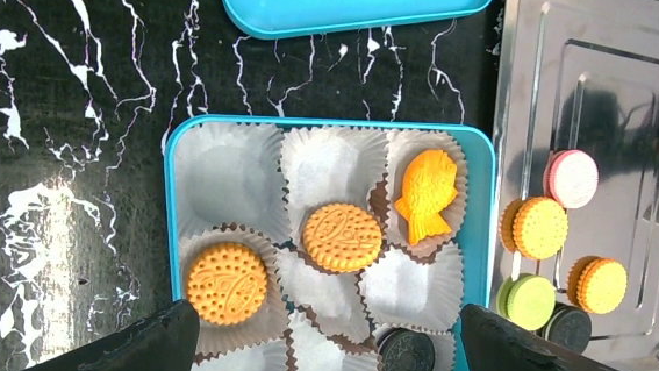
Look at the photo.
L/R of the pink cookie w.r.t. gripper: right
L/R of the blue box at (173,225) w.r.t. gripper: left
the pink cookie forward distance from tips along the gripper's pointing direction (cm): 19.2
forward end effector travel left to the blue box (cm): 6.3
